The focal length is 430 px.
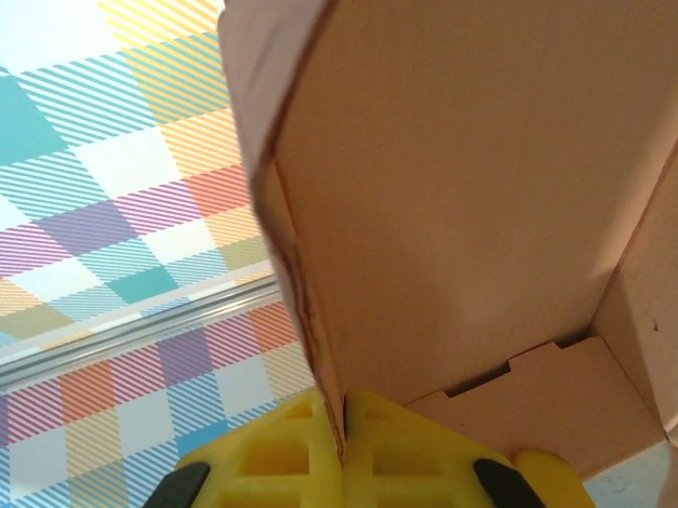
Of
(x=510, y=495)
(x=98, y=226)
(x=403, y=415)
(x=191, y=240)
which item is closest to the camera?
(x=510, y=495)

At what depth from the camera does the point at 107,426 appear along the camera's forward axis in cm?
71.1

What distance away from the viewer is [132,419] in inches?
28.21

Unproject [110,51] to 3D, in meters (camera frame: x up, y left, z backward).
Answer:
(0.171, 0.193, -0.354)

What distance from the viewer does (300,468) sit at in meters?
0.071

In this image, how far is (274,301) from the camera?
2.689 ft

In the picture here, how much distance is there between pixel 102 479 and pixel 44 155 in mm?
539

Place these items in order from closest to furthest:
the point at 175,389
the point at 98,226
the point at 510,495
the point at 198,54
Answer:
the point at 510,495, the point at 198,54, the point at 98,226, the point at 175,389

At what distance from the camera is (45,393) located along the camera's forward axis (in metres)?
0.733

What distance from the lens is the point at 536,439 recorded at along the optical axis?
0.458ft

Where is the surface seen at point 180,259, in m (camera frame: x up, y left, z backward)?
(-0.009, 0.248, -0.657)

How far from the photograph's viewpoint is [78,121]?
398mm

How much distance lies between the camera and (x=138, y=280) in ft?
2.174

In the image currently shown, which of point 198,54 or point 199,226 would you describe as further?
point 199,226

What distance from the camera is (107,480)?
2.210ft

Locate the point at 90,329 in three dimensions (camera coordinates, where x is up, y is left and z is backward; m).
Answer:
(-0.132, 0.435, -0.732)

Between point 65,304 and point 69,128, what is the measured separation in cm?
35.3

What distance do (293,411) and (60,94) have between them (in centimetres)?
41.2

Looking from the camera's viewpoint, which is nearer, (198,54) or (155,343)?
(198,54)

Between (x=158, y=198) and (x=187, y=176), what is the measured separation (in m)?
0.050

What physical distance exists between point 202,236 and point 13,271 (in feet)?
0.795

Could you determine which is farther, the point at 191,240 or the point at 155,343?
the point at 155,343

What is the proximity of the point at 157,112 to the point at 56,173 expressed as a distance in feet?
0.424
